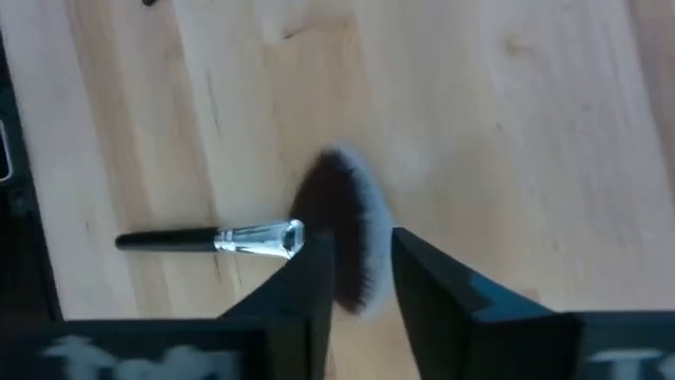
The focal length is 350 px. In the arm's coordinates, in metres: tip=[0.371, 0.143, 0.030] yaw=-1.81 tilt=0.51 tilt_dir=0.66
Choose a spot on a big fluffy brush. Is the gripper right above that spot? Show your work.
Big fluffy brush: pixel (339, 206)
Going straight down, the gripper lands at: (396, 228)
Error right in the image: about -0.025 m
Error up in the image: about 0.008 m
Image right, in the arm's axes = (cos(yaw), sin(yaw)) = (cos(-1.81), sin(-1.81)) = (-0.237, -0.972)
Image up, in the arm's axes = (-sin(yaw), cos(yaw)) = (0.972, -0.237)
Move = error right * image right + error up * image up = -0.025 * (-0.237, -0.972) + 0.008 * (0.972, -0.237) = (0.014, 0.022) m
Target = tip + move = (0.371, 0.143) + (0.014, 0.022) = (0.385, 0.165) m
Length of the move = sqrt(0.014^2 + 0.022^2) = 0.026 m
Lined up (within 0.02 m)? 0.026 >= 0.02, so no
